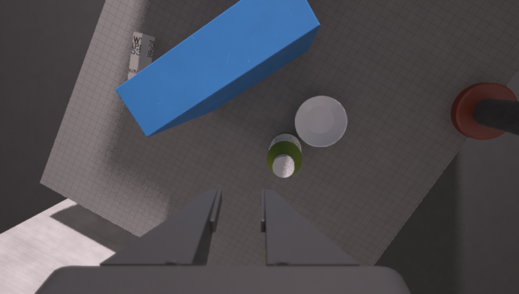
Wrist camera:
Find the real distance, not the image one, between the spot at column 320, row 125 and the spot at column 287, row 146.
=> 10.9 cm
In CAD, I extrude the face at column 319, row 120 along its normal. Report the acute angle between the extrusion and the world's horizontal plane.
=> 90 degrees
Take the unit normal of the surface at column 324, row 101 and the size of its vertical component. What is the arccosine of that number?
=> 49 degrees
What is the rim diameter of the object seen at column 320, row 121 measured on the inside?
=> 8.1 cm
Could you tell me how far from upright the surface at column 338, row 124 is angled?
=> 42 degrees
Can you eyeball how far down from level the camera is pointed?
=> 76 degrees
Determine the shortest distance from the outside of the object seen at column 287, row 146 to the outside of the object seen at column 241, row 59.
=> 9.4 cm
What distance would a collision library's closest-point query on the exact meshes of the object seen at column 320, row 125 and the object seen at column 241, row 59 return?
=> 6.7 cm
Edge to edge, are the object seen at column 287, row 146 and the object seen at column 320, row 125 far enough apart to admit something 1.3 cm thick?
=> no
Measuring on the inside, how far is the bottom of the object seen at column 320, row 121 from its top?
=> 2.4 cm
